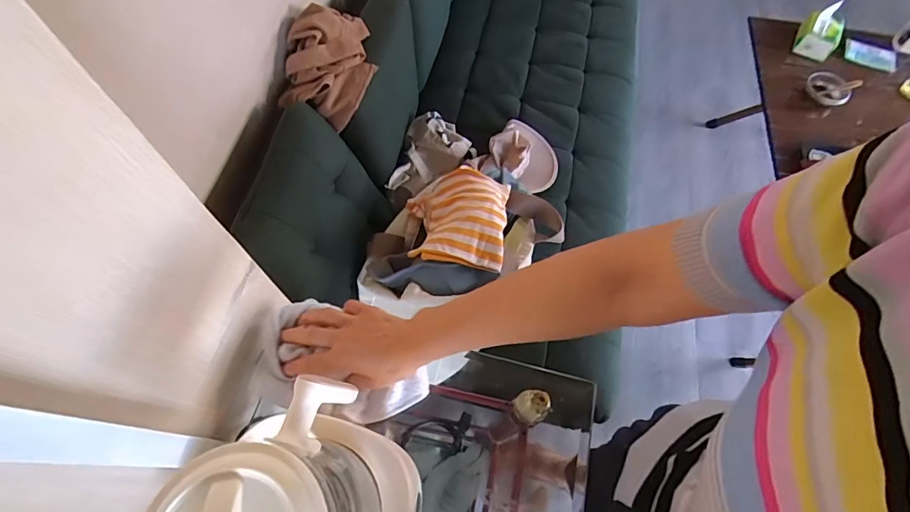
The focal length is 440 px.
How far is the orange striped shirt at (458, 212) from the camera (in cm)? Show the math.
Opposite edges: (464, 165), (464, 265)
Real size ≈ 19.5 cm
Size in pixels = 265 - 165 = 100 px
Distance from the camera = focal length × real size / size in pixels = 440 × 19.5 / 100 = 85.8 cm
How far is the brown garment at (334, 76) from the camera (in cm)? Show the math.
Opposite edges: (330, 7), (284, 106)
Real size ≈ 21.0 cm
Size in pixels = √((330 - 284)² + (106 - 7)²) = 109 px
Distance from the camera = focal length × real size / size in pixels = 440 × 21.0 / 109 = 84.8 cm
